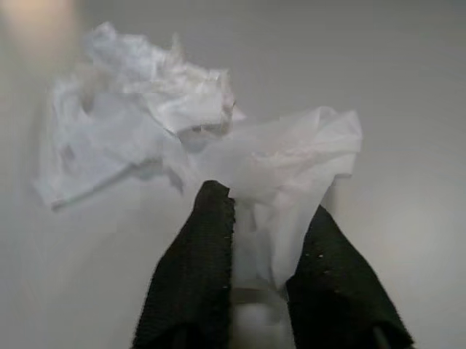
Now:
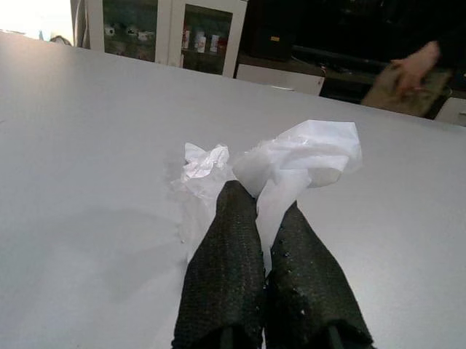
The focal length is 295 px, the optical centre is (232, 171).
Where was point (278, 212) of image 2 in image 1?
moved
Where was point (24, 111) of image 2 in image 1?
out of view
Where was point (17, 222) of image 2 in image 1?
out of view
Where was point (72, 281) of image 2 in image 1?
[48, 256]
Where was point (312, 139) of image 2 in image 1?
moved
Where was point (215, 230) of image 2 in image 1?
on the gripper
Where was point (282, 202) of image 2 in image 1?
moved
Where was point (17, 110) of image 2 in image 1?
out of view
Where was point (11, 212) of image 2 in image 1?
out of view
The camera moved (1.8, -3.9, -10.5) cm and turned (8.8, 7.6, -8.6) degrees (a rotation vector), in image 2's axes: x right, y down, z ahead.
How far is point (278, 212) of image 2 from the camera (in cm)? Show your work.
Match in image 1: it moved, so can't triangulate
Depth ≈ 7.2 cm
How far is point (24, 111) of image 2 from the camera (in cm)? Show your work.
Match in image 1: out of view, so can't triangulate
Depth ≈ 38.0 cm
